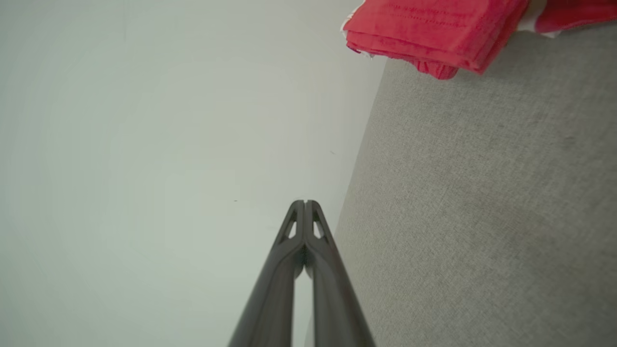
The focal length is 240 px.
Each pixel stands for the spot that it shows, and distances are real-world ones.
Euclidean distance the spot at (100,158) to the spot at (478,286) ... 24.0 inches
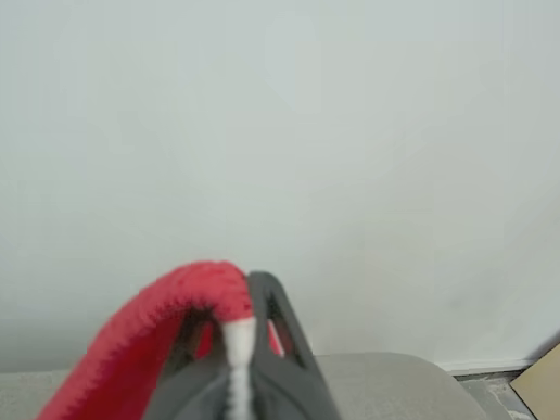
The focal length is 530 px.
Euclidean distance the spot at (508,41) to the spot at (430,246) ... 10.9 inches
